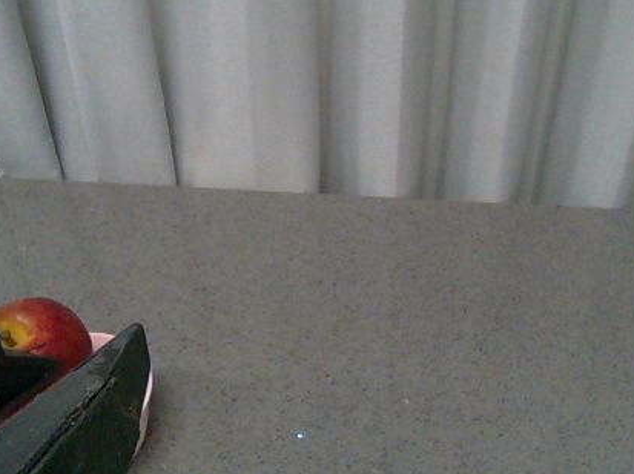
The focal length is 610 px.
I need to know whether the apple is less than 6 inches from the hand's fingertips. No
